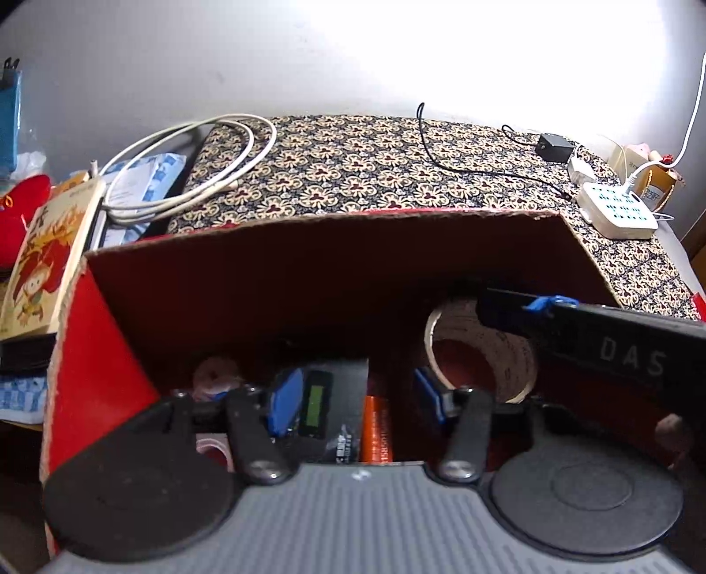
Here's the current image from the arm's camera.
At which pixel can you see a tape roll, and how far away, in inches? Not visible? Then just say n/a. (484, 349), 9.8in
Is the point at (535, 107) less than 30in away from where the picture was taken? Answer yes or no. Yes.
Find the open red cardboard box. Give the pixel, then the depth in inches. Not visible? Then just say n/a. (309, 274), 7.1in
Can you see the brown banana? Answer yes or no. No.
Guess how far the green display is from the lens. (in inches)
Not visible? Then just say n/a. Looks like 7.8in.
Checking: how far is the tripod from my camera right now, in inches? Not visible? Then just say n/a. n/a
